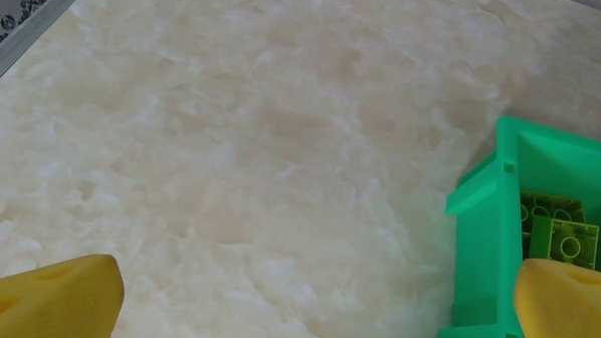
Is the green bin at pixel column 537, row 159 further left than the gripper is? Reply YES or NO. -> NO
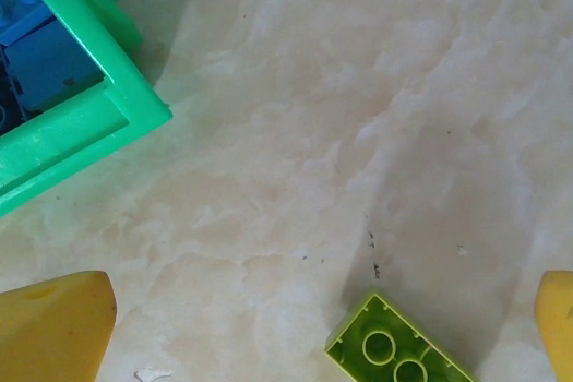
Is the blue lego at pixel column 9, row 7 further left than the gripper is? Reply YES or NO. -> YES
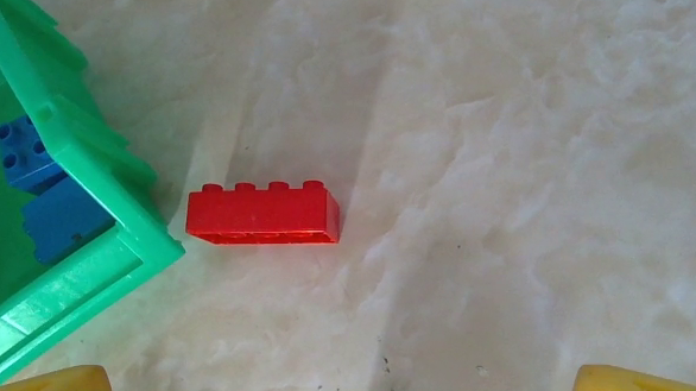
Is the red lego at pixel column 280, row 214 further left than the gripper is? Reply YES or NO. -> YES
